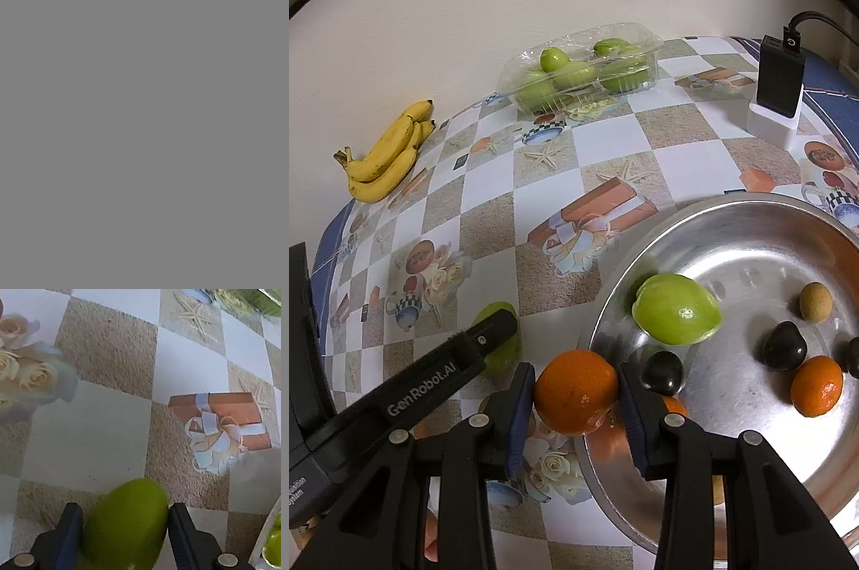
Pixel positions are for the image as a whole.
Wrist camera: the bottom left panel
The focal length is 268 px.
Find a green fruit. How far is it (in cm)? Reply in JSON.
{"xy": [124, 533], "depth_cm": 10.8}
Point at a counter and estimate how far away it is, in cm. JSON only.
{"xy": [73, 376], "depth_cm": 15.0}
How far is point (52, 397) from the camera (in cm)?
14.2
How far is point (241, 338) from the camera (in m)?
0.227
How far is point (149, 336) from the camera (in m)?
0.179
